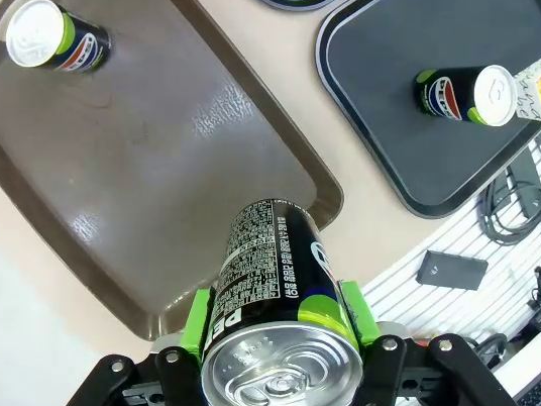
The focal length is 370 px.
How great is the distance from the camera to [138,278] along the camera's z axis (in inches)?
15.67

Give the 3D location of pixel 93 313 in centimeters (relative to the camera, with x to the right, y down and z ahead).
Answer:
(-22.3, 14.1, 41.1)

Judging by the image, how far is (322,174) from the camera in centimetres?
37.2

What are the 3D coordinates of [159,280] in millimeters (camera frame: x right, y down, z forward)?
(-126, 89, 401)

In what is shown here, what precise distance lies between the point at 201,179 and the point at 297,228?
23.0 centimetres

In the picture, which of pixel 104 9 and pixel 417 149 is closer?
pixel 104 9

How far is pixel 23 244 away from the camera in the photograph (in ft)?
1.224

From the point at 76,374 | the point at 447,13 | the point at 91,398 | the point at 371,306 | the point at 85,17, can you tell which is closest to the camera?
the point at 91,398

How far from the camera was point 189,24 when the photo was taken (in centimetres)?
32.1

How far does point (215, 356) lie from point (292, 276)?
38 mm

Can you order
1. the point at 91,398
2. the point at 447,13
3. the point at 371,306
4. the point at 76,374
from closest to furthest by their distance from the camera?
the point at 91,398
the point at 447,13
the point at 76,374
the point at 371,306

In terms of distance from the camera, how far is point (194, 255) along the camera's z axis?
0.395 metres

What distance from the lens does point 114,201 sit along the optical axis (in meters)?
0.367

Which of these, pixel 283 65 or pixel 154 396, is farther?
pixel 283 65

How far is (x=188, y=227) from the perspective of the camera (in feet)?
1.262

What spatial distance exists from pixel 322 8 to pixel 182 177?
224 mm

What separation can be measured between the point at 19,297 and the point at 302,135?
415mm

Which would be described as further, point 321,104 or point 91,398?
point 321,104

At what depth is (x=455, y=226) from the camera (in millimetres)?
600

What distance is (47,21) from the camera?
0.203 metres

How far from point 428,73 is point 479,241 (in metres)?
0.415

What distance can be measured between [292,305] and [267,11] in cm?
31.2

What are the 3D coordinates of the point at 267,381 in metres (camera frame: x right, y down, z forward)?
(-0.001, 0.053, 0.099)
